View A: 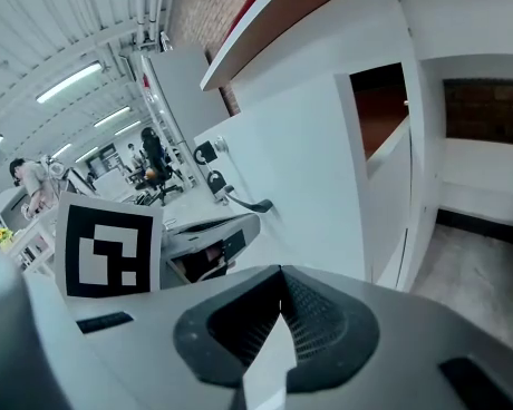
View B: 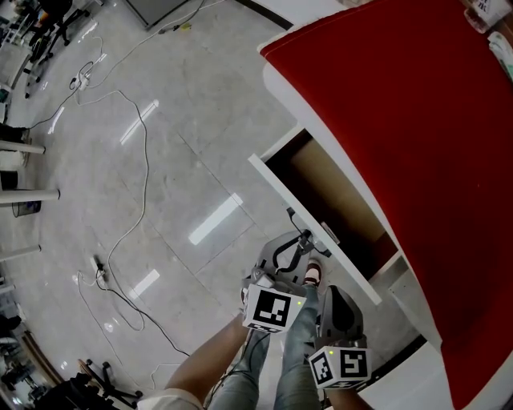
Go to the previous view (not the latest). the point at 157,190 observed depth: 2769 mm
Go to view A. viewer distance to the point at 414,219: 142 mm
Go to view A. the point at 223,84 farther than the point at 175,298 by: 232 mm
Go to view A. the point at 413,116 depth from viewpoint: 92 mm
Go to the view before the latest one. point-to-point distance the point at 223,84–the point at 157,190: 2960 mm
